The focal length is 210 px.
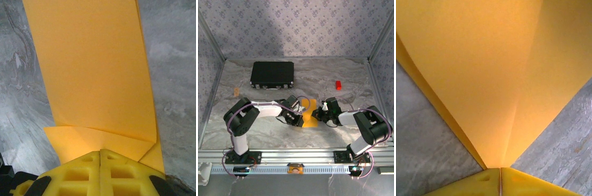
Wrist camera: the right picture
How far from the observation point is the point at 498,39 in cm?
7.5

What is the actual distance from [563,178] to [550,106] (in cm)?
6.2

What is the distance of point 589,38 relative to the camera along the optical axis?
10.9cm

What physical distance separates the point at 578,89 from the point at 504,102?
55mm

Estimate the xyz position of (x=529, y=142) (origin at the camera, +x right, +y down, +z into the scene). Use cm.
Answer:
(1.8, 2.2, 10.3)

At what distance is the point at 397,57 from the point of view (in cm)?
5.6

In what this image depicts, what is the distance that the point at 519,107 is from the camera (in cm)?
9.1

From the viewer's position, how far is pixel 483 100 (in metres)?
0.078

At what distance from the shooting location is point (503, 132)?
90 millimetres

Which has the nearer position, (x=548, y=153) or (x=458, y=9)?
(x=458, y=9)

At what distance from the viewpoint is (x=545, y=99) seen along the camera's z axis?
0.332ft

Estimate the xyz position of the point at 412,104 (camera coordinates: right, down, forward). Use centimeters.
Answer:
(-2.4, 0.2, 6.3)

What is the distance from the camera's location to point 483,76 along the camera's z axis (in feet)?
0.247

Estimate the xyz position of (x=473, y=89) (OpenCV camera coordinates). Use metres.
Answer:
(-0.007, -0.003, 0.074)

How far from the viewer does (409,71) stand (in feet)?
0.195

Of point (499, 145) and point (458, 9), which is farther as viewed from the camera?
point (499, 145)

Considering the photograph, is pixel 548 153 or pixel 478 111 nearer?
pixel 478 111

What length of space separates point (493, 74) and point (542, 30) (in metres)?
0.029

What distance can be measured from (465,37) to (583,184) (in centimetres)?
15.1

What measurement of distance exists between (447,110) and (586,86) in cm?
8.8

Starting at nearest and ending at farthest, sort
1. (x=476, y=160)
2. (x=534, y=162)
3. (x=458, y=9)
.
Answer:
(x=458, y=9)
(x=476, y=160)
(x=534, y=162)

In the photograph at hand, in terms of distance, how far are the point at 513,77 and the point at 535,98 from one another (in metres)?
0.019

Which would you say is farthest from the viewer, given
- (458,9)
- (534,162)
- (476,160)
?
(534,162)
